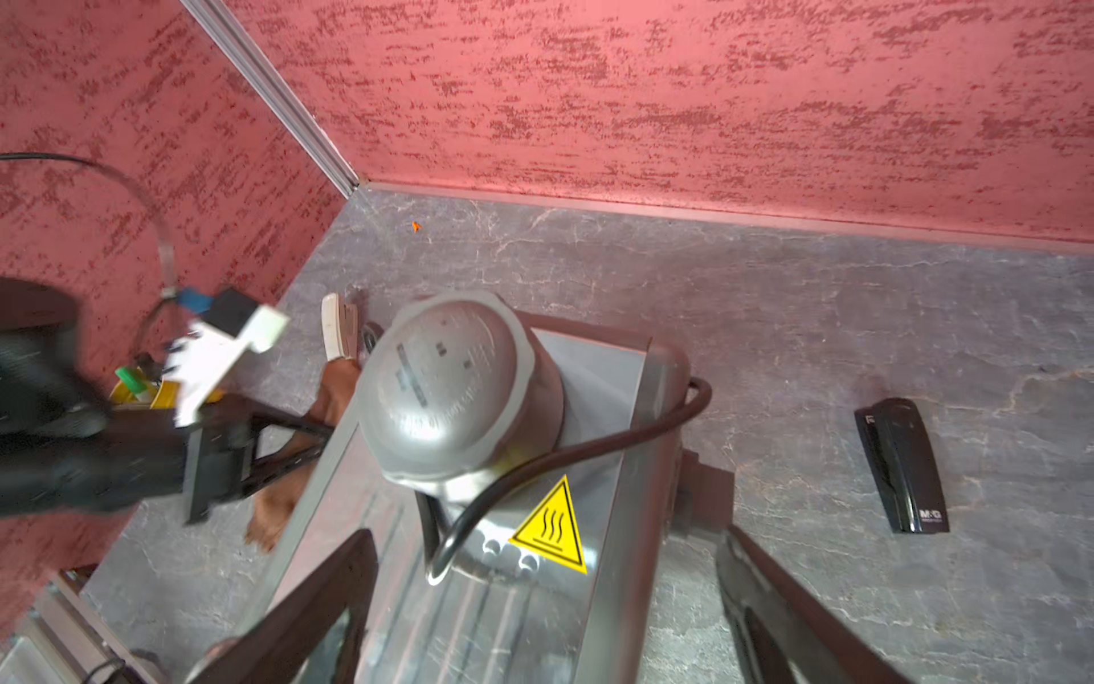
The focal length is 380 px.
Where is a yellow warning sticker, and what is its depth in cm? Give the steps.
Position in the image: (548, 535)
Edges: (510, 538), (576, 524)
Size in the image = sqrt((576 - 510)^2 + (538 - 524)^2) = 67 px
True size ≈ 2.7 cm
Depth = focal length * true size / size in the image = 380 * 2.7 / 67 = 15.3 cm
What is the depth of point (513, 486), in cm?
12.7
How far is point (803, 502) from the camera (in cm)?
36.0
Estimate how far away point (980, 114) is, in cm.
35.4
